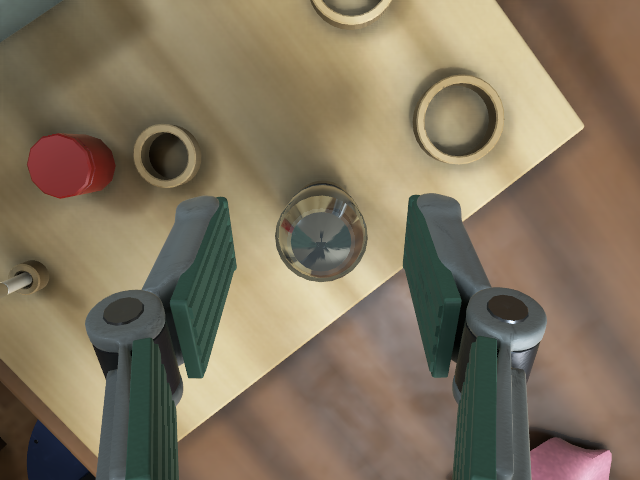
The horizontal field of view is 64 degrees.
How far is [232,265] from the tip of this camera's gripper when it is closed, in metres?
0.027

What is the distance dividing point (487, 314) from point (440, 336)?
0.046 feet

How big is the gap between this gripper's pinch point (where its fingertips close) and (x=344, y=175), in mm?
107

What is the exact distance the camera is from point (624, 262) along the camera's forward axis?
0.254m

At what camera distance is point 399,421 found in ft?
0.892

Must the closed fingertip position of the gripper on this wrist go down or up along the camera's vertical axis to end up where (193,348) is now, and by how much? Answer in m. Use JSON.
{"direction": "down", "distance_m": 0.019}

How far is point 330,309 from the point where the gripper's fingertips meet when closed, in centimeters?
11.6

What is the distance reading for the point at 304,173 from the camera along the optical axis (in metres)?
0.237

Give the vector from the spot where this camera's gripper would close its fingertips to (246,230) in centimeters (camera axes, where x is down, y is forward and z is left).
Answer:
(-0.9, 10.6, 3.4)

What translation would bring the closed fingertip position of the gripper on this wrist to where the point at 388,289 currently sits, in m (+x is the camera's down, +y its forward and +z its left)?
(0.020, 0.122, -0.035)

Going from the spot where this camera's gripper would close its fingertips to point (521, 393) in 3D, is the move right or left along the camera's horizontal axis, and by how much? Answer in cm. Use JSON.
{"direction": "right", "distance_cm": 3.7}

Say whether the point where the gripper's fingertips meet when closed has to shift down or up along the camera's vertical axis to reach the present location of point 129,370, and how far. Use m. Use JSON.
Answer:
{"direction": "down", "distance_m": 0.018}

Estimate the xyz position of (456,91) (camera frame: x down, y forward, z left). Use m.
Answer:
(-0.067, 0.229, -0.061)

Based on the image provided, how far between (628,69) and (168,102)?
0.699ft

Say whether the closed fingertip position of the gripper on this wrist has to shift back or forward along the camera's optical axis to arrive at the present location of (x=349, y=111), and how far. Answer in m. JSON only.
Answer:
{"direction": "forward", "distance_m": 0.095}

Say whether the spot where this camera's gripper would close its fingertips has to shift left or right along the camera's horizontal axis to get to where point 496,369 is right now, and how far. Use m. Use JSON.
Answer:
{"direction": "right", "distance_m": 0.031}

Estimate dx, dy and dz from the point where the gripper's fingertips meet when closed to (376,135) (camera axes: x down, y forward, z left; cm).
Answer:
(-5.3, 9.7, -2.6)

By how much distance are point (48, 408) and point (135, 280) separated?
0.094 metres

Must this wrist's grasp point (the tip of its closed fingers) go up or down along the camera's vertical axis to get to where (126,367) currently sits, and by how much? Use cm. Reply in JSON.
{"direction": "down", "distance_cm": 1.8}

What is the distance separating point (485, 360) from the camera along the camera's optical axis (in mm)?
91
